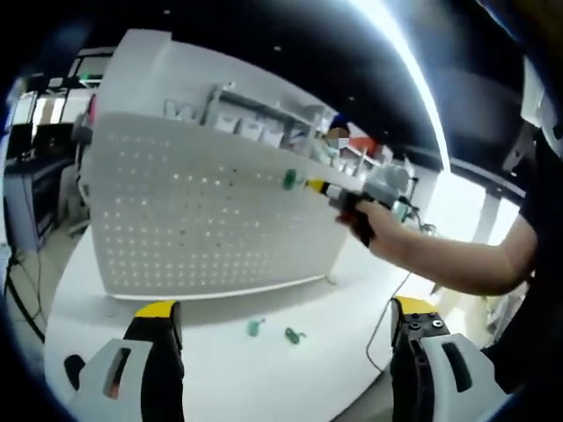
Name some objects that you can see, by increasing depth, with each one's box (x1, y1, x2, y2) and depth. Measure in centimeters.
- white perforated board: [91, 113, 361, 299], 29.6 cm
- green plastic part: [285, 328, 306, 345], 35.0 cm
- green plastic part: [246, 319, 265, 337], 35.6 cm
- green plastic part: [282, 169, 297, 191], 40.7 cm
- white storage bin: [215, 113, 239, 134], 196.7 cm
- white storage bin: [165, 100, 196, 122], 198.2 cm
- white storage bin: [235, 118, 264, 141], 214.0 cm
- white storage bin: [260, 127, 283, 148], 234.9 cm

